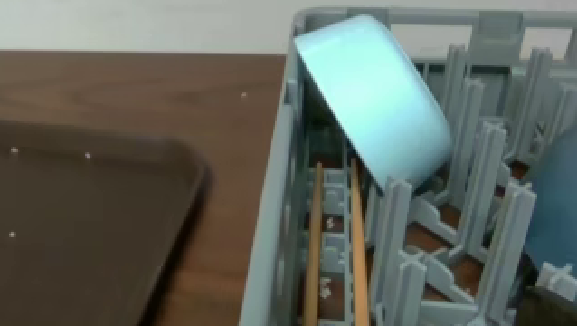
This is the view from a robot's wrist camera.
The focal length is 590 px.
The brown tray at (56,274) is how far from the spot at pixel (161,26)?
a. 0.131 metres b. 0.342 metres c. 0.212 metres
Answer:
b.
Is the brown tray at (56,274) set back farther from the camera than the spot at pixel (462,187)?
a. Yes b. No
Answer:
b.
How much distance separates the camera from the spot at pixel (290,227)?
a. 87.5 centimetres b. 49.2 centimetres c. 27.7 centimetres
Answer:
c.
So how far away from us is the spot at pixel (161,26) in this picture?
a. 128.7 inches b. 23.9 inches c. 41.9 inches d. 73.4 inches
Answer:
b.
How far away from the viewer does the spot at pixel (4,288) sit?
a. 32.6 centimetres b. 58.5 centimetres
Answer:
a.
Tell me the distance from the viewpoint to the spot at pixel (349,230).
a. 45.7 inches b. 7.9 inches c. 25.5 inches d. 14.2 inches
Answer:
d.
